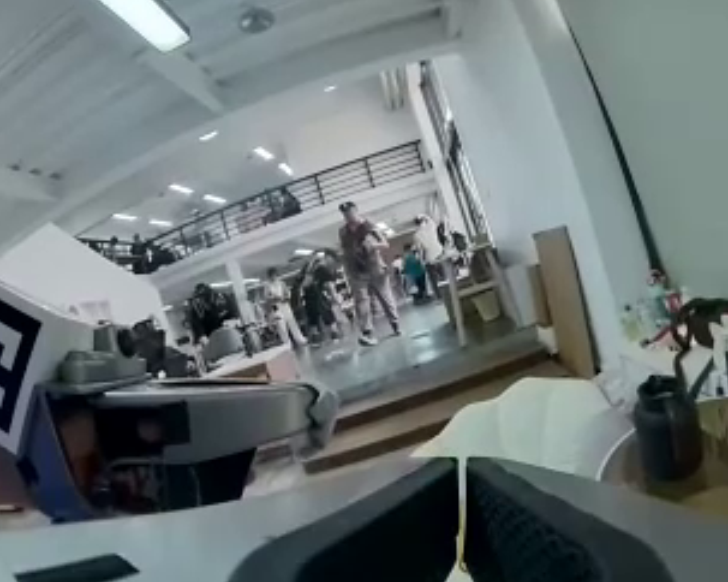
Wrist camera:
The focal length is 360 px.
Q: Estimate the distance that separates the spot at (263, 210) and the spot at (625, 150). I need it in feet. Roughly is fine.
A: 17 ft
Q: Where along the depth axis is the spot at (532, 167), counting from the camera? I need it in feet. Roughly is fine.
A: 6 ft
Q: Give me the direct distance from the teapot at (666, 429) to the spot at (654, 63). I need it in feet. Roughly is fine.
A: 4 ft
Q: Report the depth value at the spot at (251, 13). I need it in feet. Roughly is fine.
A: 6 ft
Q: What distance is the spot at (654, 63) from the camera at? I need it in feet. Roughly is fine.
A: 3 ft
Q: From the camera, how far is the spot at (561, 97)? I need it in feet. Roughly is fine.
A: 5 ft
